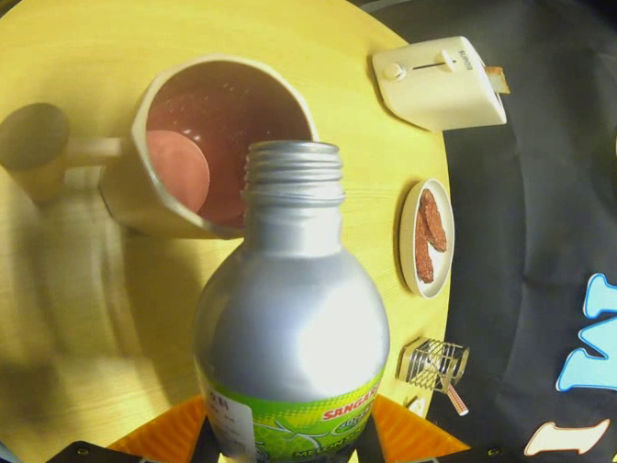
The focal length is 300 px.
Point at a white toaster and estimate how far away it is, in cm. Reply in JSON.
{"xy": [441, 82], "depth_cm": 26.8}
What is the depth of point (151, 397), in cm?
19.3
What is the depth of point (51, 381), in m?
0.147
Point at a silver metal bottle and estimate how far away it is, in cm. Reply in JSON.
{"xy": [292, 318], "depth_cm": 7.4}
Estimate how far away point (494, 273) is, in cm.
55.7
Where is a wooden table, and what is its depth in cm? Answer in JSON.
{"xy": [42, 318], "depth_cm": 14.6}
